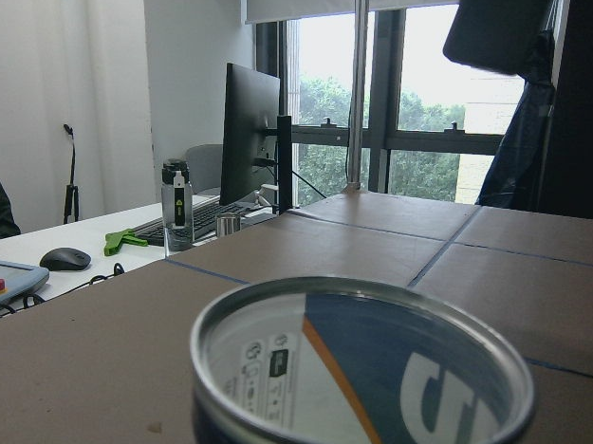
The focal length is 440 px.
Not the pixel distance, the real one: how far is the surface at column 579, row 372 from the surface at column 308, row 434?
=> About 0.410 meters
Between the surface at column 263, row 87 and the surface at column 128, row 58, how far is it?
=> About 1.353 meters
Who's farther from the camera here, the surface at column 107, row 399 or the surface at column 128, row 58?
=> The surface at column 128, row 58
